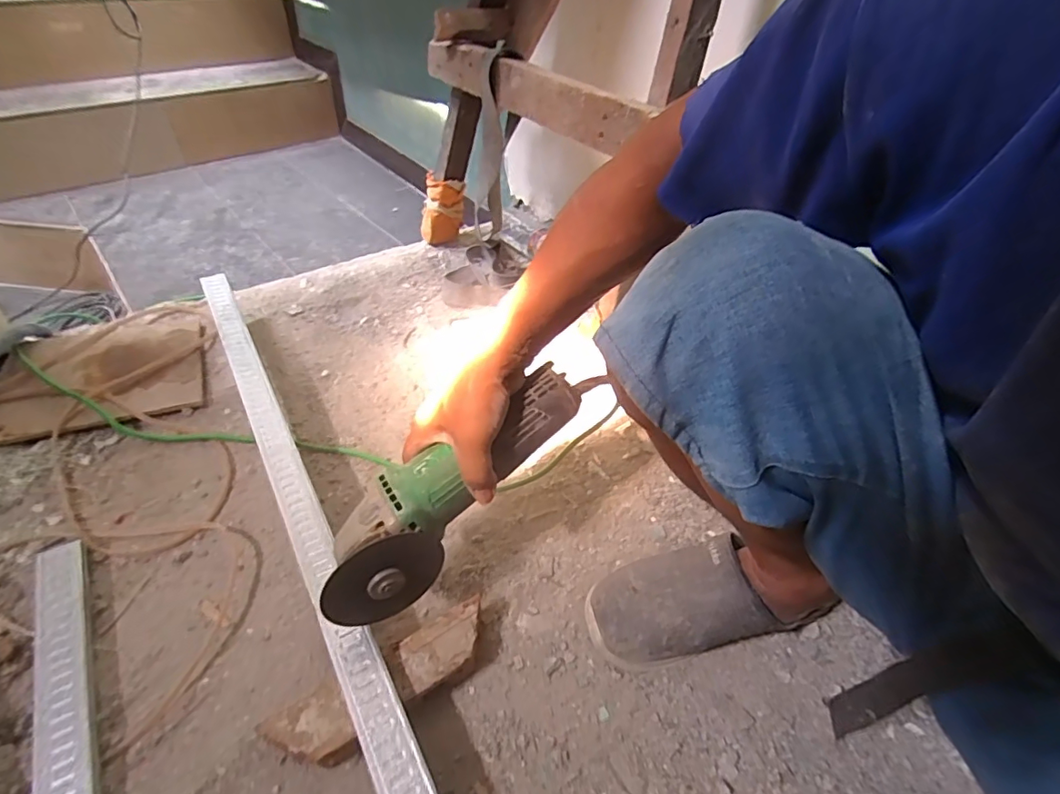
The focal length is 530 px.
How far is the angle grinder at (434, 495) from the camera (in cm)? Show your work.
Edges: (551, 361), (328, 621)
Actual size ~ 29.4 cm
Size in pixels = sqrt((551 - 328)**2 + (621 - 361)**2) = 343 px
Depth = focal length * actual size / size in pixels = 530 * 29.4 / 343 = 45.4 cm
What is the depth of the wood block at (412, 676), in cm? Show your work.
Edges: (262, 737), (481, 596)
Actual size ~ 21.7 cm
Size in pixels = sqrt((481 - 262)**2 + (737 - 596)**2) = 260 px
Depth = focal length * actual size / size in pixels = 530 * 21.7 / 260 = 44.2 cm
